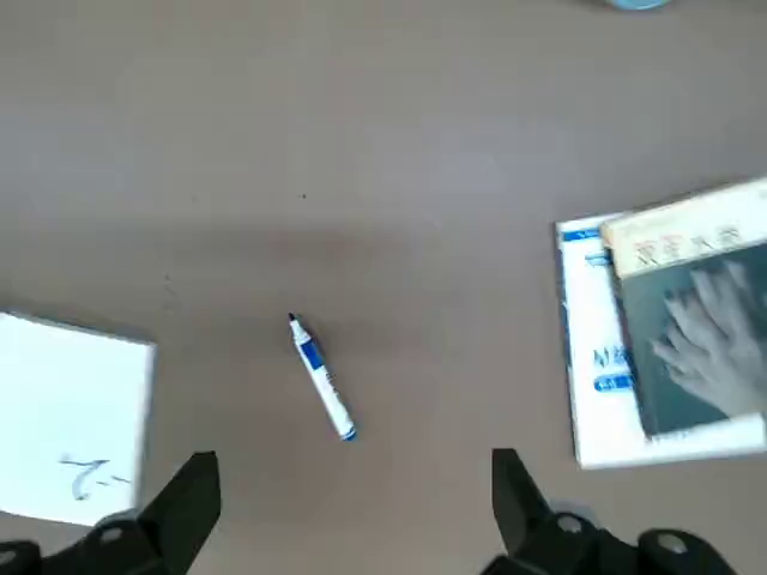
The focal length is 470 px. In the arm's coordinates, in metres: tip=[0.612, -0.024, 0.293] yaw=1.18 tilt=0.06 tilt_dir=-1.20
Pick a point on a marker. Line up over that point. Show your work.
Marker: pixel (322, 377)
Going straight down, the gripper lands at: (390, 299)
Offset right in the image ≈ -0.064 m
Offset up in the image ≈ -0.074 m
Image right, in the arm's axes = (cos(yaw), sin(yaw)) = (cos(1.18), sin(1.18)) = (0.381, 0.925)
Image up, in the arm's axes = (-sin(yaw), cos(yaw)) = (-0.925, 0.381)
Move = offset right * image right + offset up * image up = -0.064 * (0.381, 0.925) + (-0.074) * (-0.925, 0.381) = (0.044, -0.087) m
New position = tip + move = (0.612, -0.024) + (0.044, -0.087) = (0.656, -0.111) m
Length of the move = sqrt(0.044^2 + (-0.087)^2) = 0.097 m
Lined up to begin with (within 0.02 m)? 0.097 >= 0.02, so no
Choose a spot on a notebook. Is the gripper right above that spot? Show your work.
Notebook: pixel (66, 413)
Going straight down, the gripper lands at: (390, 299)
Offset right in the image ≈ -0.325 m
Offset up in the image ≈ -0.115 m
Image right, in the arm's axes = (cos(yaw), sin(yaw)) = (cos(1.18), sin(1.18)) = (0.381, 0.925)
Image up, in the arm's axes = (-sin(yaw), cos(yaw)) = (-0.925, 0.381)
Move = offset right * image right + offset up * image up = -0.325 * (0.381, 0.925) + (-0.115) * (-0.925, 0.381) = (-0.017, -0.344) m
New position = tip + move = (0.612, -0.024) + (-0.017, -0.344) = (0.595, -0.368) m
Length of the move = sqrt((-0.017)^2 + (-0.344)^2) = 0.344 m
Lined up (within 0.02 m)? 0.344 >= 0.02, so no
